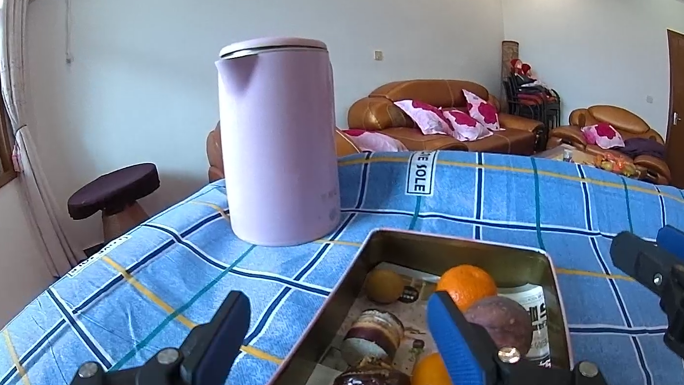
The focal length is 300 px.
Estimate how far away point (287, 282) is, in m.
0.259
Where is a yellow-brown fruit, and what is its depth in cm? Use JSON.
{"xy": [382, 285], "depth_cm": 22.0}
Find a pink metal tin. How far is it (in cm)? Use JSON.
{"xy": [444, 242], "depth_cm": 22.6}
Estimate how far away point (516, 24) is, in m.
3.032
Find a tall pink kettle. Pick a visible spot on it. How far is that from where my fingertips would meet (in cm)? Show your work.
Where the fingertips would meet: pixel (336, 295), depth ≈ 13.1 cm
Tall pink kettle: pixel (278, 142), depth ≈ 27.7 cm
Forward = object depth − fingertip depth = 27.7 − 13.1 = 14.6 cm
Right of the fingertips ≈ -5.6 cm
Down from the fingertips ≈ -10.7 cm
Total distance = √(forward² + right² + down²) = √(14.6² + (-5.6)² + (-10.7)²) = 18.9 cm
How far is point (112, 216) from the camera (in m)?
1.268
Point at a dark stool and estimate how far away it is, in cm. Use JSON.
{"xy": [113, 190], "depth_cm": 121.0}
